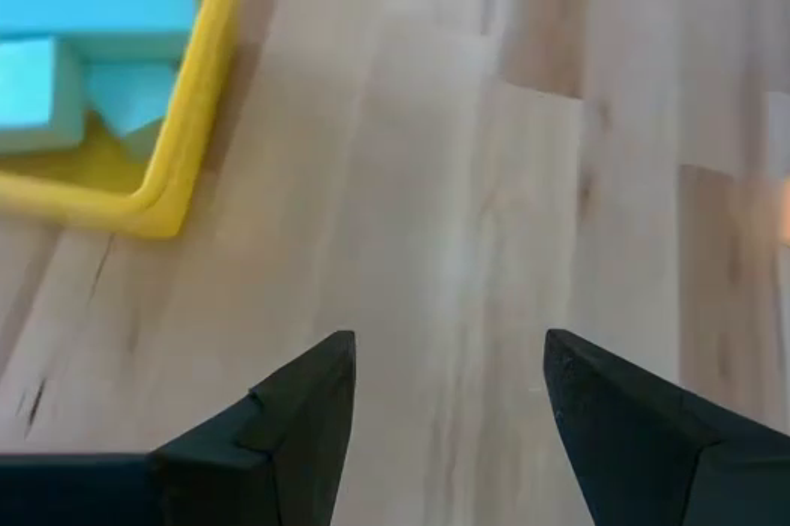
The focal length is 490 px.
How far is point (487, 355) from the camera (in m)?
0.17
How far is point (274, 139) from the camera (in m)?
0.18
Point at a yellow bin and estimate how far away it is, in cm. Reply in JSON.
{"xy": [140, 205], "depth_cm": 11.2}
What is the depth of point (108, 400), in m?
0.15
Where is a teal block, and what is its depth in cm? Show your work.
Position in the image: (6, 90)
Opposite edges: (0, 42), (8, 153)
Size in the image = √((8 − 0)² + (153 − 42)²) = 111 px
Real size ≈ 3.3 cm
Distance from the camera = focal length × real size ÷ size in the image = 490 × 3.3 ÷ 111 = 14.6 cm
